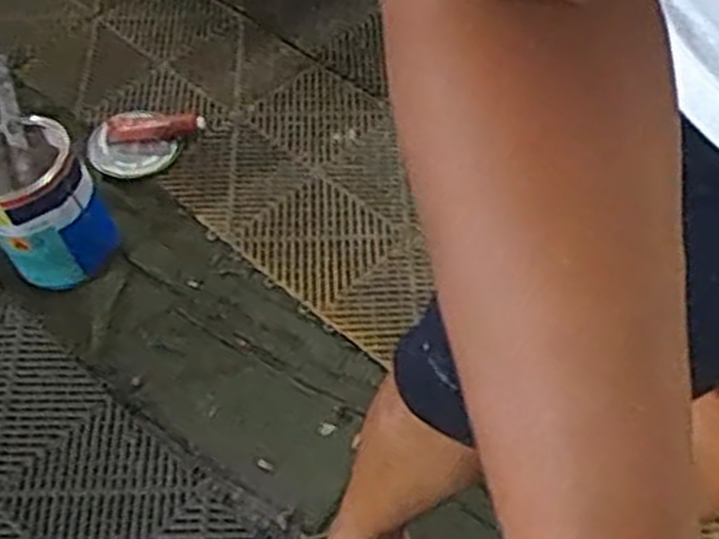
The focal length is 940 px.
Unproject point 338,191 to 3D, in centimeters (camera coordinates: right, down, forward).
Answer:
(-3.5, -12.8, 154.8)

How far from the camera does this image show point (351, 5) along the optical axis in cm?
185.9

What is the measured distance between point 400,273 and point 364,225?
0.362ft

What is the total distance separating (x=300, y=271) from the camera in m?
1.448

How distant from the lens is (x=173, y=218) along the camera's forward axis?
4.921 feet

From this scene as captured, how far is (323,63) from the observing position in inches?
68.88

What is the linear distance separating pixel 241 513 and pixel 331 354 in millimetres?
270

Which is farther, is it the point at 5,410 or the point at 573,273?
the point at 5,410

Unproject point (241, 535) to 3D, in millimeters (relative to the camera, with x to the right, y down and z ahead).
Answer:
(-150, 337, 1183)

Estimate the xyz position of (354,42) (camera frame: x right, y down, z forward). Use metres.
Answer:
(-0.010, -0.428, 1.770)

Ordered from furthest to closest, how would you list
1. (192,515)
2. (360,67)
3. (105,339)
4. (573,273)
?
(360,67)
(105,339)
(192,515)
(573,273)

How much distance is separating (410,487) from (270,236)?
66.7 centimetres

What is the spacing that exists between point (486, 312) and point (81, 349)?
1.153 metres

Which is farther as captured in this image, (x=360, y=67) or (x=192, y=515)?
(x=360, y=67)

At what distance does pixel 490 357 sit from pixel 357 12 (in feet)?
5.393

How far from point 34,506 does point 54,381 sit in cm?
18.9

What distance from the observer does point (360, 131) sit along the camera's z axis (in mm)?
1615

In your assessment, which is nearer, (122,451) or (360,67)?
(122,451)

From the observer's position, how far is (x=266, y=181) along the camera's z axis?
5.127 feet

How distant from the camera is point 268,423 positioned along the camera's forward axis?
1.283 metres

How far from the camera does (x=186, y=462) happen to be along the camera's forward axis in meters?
1.237

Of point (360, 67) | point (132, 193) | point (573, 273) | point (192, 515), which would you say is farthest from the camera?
point (360, 67)

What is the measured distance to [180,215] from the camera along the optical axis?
1.505m
